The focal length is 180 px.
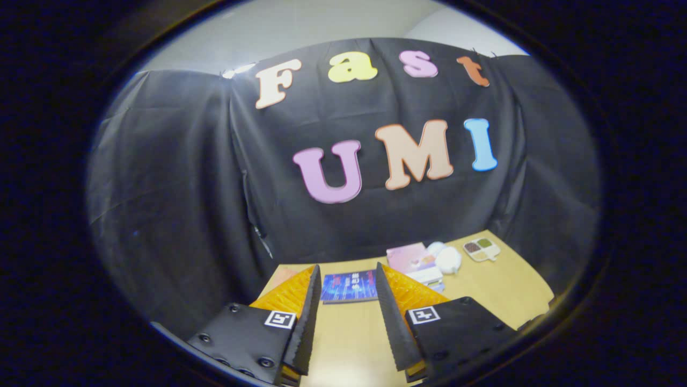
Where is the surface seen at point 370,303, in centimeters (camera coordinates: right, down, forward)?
(8.1, 42.0, 52.5)

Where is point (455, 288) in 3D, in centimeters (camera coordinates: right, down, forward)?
(38.3, 36.0, 46.3)

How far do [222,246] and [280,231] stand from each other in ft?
1.172

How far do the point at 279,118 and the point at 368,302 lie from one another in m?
1.017

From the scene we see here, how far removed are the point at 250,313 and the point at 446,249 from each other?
70.9 centimetres

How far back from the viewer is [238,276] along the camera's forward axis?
680 mm

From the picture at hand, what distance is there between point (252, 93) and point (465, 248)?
56.37 inches

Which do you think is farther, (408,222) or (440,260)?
(408,222)

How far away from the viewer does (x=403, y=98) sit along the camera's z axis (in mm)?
682

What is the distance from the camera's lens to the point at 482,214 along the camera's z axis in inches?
31.35

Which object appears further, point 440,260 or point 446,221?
point 446,221

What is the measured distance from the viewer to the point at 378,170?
31.59 inches

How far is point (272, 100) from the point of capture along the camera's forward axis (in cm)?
73.0

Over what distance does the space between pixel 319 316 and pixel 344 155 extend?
2.563ft

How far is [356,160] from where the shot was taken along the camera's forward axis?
0.792 m

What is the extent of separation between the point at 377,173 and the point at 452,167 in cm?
38.6

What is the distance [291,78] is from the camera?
681 millimetres

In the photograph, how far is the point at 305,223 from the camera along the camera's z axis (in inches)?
36.15

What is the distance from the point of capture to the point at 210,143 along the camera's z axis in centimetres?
63.4

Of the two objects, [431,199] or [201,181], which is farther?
[431,199]

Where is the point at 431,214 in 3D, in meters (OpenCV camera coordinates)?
(0.428, 0.083, 0.831)
